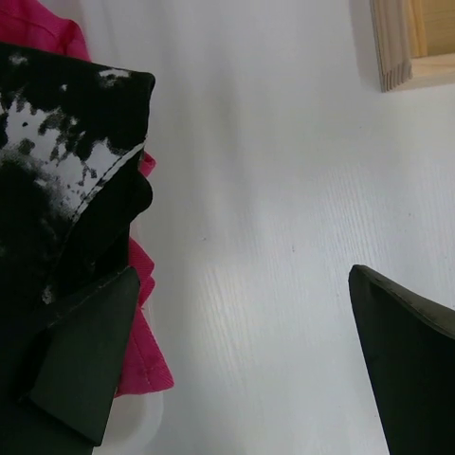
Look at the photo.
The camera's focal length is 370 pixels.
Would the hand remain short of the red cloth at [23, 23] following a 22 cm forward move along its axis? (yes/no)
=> no
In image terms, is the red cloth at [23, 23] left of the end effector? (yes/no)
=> yes
